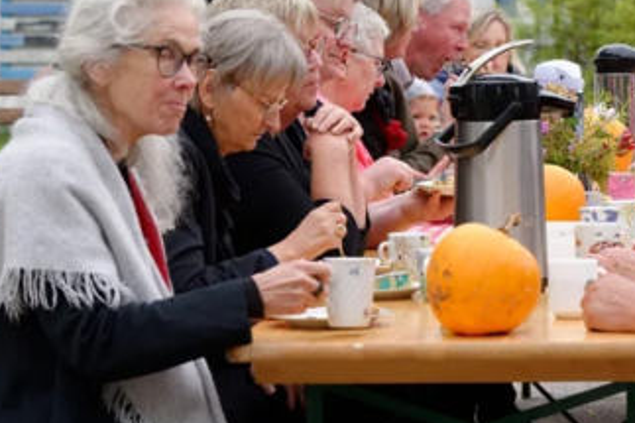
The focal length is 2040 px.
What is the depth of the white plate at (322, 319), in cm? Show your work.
Endpoints: (273, 319), (381, 319)
Actual span ≈ 20.6 cm
Apparent span = 381 - 273 = 108 px
Distance from the camera = focal length × actual span / apparent span = 2040 × 20.6 / 108 = 389.1 cm
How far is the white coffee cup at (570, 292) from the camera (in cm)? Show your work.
Endpoints: (572, 257), (572, 319)
Actual span ≈ 12.1 cm
Apparent span = 319 - 257 = 62 px
Distance from the camera = focal length × actual span / apparent span = 2040 × 12.1 / 62 = 398.1 cm
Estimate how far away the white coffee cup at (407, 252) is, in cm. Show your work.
Endpoints: (378, 247), (430, 247)
Actual span ≈ 11.8 cm
Apparent span = 430 - 378 = 52 px
Distance from the camera = focal length × actual span / apparent span = 2040 × 11.8 / 52 = 462.9 cm
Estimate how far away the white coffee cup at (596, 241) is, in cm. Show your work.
Endpoints: (575, 239), (622, 239)
Actual span ≈ 11.1 cm
Apparent span = 622 - 575 = 47 px
Distance from the camera = focal length × actual span / apparent span = 2040 × 11.1 / 47 = 481.8 cm
